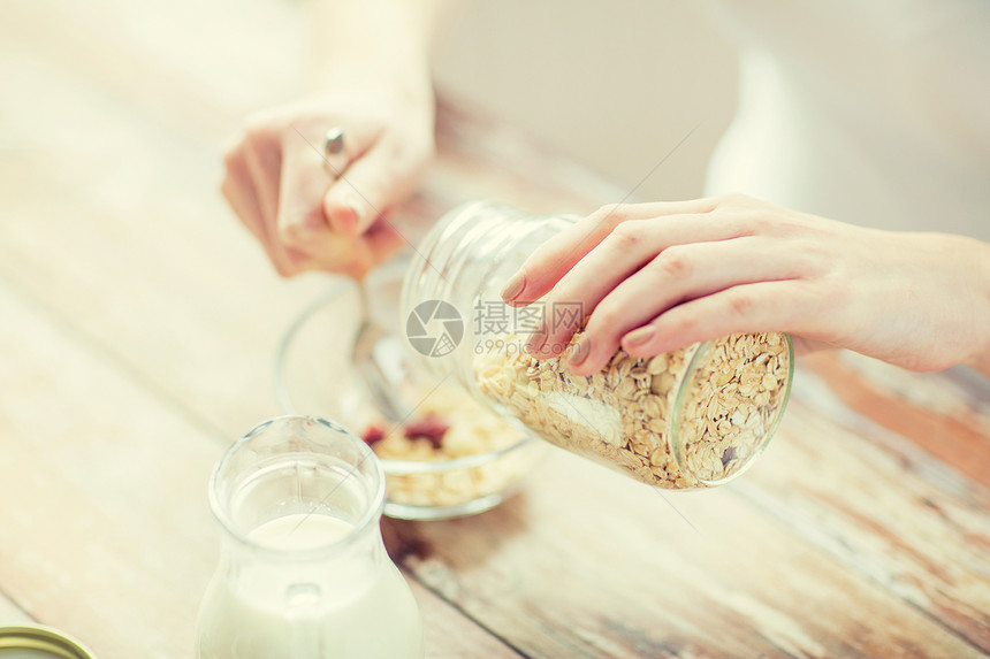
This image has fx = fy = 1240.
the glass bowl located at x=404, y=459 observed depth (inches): 23.1
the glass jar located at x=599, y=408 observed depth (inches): 18.7
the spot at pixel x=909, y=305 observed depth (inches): 20.2
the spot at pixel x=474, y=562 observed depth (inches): 22.3
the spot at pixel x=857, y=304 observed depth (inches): 19.2
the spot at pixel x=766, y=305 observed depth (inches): 17.8
